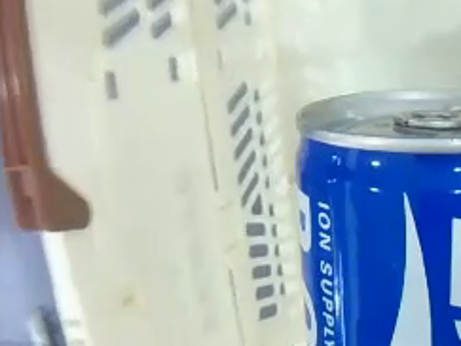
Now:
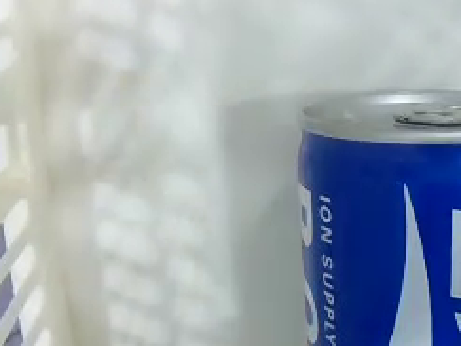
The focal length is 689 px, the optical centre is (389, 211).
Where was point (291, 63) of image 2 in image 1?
[394, 6]
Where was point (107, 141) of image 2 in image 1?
[308, 45]
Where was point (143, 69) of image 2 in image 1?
[325, 11]
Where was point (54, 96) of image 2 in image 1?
[281, 24]
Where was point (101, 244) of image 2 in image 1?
[305, 95]
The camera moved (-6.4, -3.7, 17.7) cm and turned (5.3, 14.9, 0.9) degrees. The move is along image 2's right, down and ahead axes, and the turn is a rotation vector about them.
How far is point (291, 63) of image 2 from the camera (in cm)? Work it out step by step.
In image 1: (394, 6)
Lens distortion: too large to triangulate
Estimated depth ≈ 16.2 cm
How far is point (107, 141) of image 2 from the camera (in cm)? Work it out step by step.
In image 1: (308, 45)
Lens distortion: too large to triangulate
Estimated depth ≈ 16.4 cm
